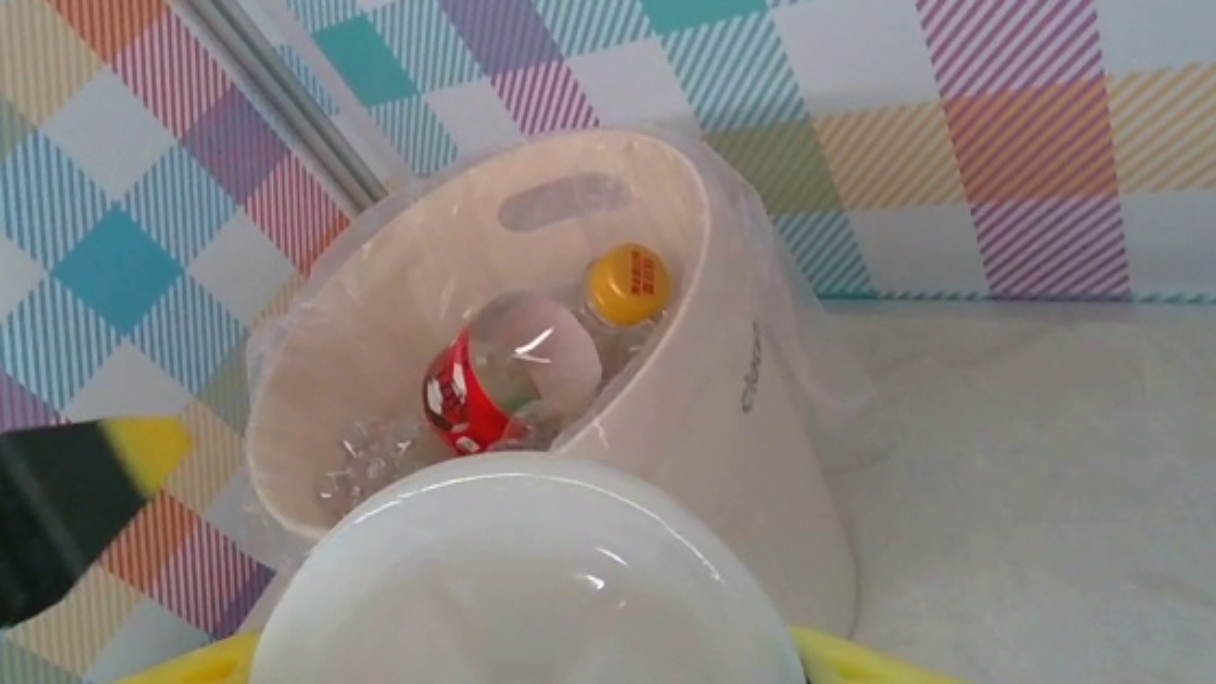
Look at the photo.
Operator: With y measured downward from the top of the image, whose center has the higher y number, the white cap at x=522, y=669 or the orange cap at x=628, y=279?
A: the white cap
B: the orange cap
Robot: A
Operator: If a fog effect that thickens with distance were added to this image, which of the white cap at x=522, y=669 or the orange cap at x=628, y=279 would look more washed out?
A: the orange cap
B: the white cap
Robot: A
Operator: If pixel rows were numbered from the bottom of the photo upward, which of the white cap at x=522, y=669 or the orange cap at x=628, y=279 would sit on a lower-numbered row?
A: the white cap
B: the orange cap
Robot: A
